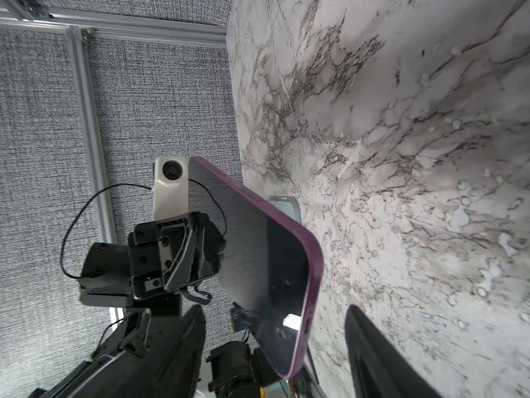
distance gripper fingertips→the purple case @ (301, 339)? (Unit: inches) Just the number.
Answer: 0.6
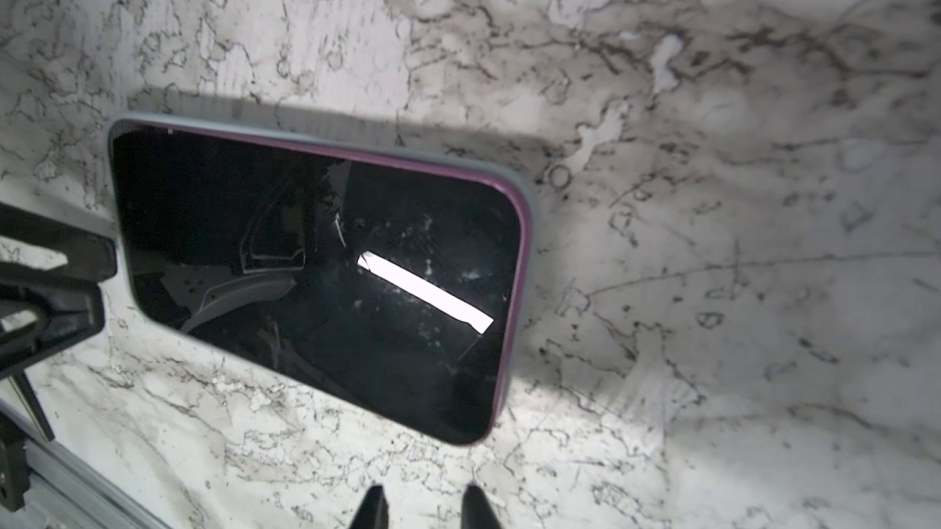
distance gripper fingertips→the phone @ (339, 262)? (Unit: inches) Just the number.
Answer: 2.5
